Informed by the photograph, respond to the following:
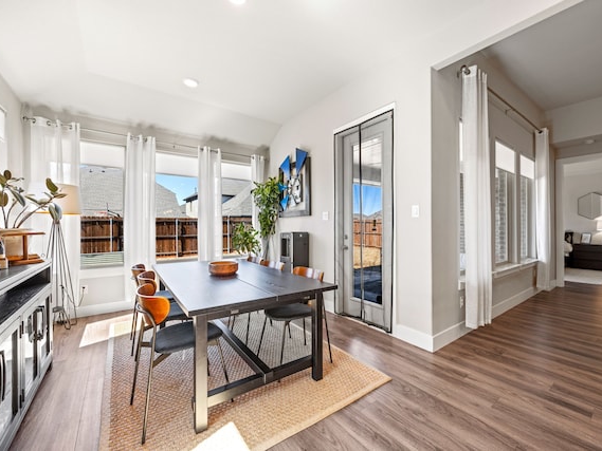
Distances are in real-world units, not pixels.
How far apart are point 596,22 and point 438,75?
1.57 m

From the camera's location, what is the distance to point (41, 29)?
96.0 inches

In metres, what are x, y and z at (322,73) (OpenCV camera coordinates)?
(0.26, -1.82, 3.26)

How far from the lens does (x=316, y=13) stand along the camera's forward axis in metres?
2.32

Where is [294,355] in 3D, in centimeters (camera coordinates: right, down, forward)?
(-6, 118, 249)

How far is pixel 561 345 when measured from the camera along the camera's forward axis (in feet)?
8.52

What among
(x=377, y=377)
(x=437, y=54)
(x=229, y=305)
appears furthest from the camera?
(x=437, y=54)

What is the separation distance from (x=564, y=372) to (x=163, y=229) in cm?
492

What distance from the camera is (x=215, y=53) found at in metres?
2.88

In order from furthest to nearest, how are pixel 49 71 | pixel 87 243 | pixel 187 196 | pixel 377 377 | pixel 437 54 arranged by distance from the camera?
pixel 187 196 → pixel 87 243 → pixel 49 71 → pixel 437 54 → pixel 377 377

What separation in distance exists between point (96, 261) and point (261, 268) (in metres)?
2.64

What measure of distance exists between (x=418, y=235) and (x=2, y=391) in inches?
118

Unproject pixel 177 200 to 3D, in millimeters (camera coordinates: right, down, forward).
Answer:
(-1988, -411, 4459)

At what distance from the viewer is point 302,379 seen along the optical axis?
2077 millimetres

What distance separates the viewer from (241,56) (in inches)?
116

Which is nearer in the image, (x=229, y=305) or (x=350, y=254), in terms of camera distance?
(x=229, y=305)

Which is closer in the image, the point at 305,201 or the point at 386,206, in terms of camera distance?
the point at 386,206

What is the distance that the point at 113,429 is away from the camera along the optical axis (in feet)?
5.26

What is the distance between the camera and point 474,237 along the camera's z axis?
2738mm

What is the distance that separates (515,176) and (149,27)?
193 inches

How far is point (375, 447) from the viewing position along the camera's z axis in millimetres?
1437

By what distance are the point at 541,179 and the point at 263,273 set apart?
474 centimetres
